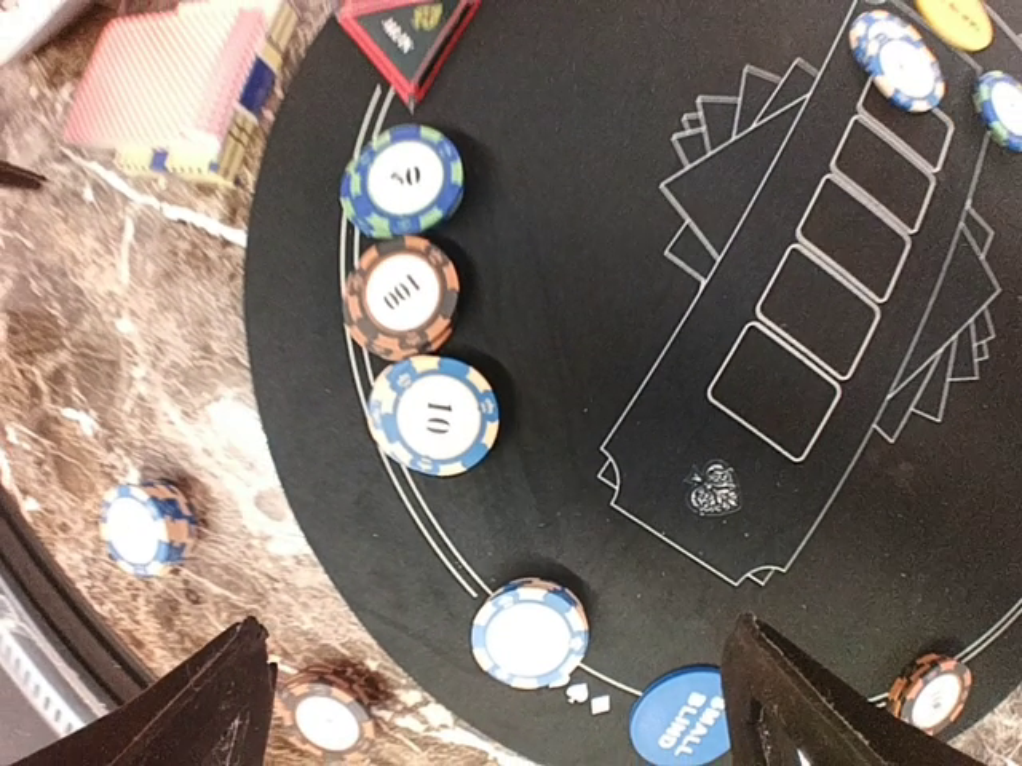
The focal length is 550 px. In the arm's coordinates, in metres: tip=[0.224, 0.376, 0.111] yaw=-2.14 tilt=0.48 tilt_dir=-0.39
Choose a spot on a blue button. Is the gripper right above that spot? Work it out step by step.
Blue button: pixel (679, 722)
Going straight down, the gripper lands at: (524, 538)
Offset right in the picture: about 0.062 m
Offset up in the picture: about -0.078 m
Picture right, in the arm's axes = (cos(yaw), sin(yaw)) = (cos(-2.14), sin(-2.14)) = (-0.539, -0.842)
Picture up, in the arm's axes = (-sin(yaw), cos(yaw)) = (0.842, -0.539)
Move = offset right * picture right + offset up * picture up = 0.062 * (-0.539, -0.842) + (-0.078) * (0.842, -0.539) = (-0.099, -0.010) m
Target = tip + move = (0.224, 0.376) + (-0.099, -0.010) = (0.125, 0.366) m
Distance to move = sqrt((-0.099)^2 + (-0.010)^2) = 0.100 m
Lined up (within 0.02 m)? 0.100 >= 0.02, so no
